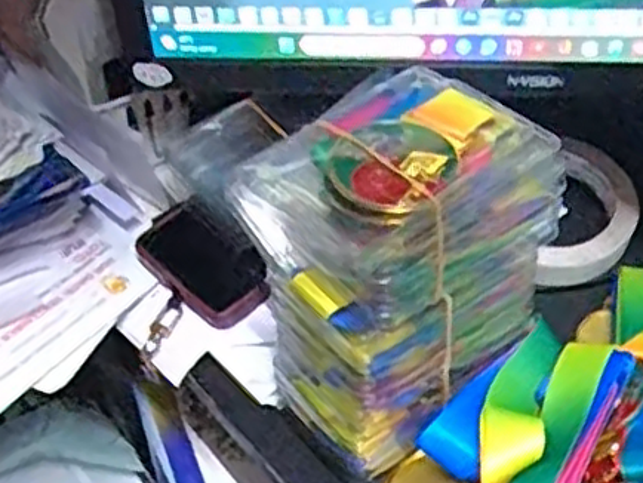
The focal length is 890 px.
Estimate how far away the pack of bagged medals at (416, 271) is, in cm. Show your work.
Endpoints: (283, 399), (551, 131)
True span ≈ 16.6 cm
Span in the image = √((551 - 283)² + (399 - 131)²) = 379 px
Depth = focal length · true span / span in the image = 890 · 16.6 / 379 = 39.0 cm
